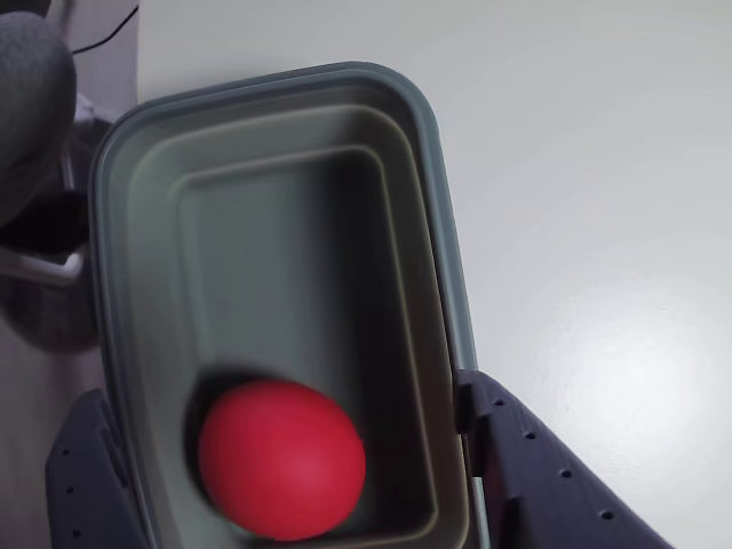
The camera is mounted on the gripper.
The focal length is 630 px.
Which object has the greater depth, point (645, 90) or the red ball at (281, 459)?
Point (645, 90)

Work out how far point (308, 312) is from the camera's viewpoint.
0.246m

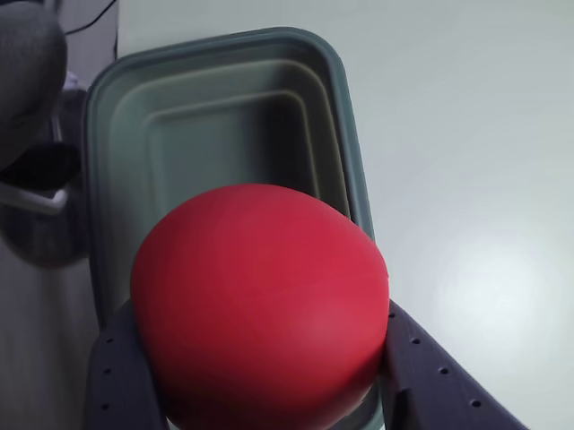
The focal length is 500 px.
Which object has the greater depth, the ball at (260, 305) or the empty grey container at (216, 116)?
The empty grey container

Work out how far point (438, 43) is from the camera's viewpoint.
0.292m

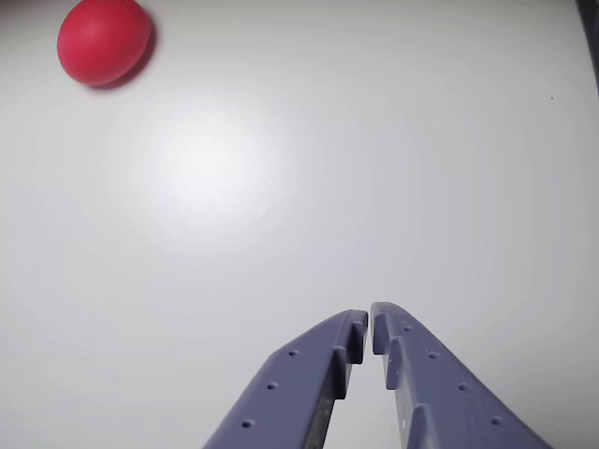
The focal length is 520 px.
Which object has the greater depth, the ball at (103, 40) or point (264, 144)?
Point (264, 144)

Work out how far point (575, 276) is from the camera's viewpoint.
0.316m

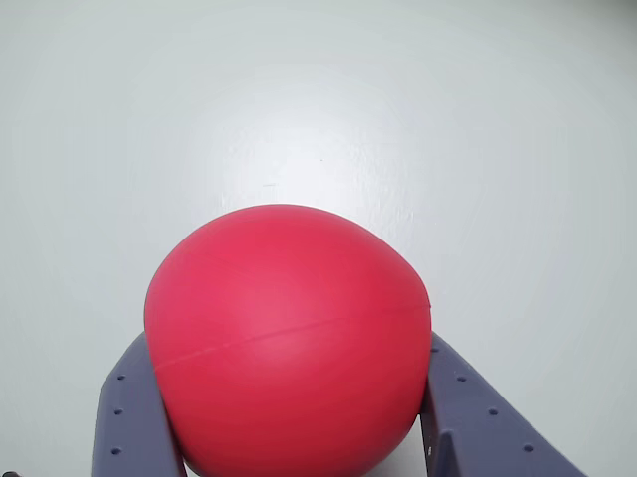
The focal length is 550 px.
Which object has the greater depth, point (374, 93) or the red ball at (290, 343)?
Point (374, 93)

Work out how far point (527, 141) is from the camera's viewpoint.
0.241m

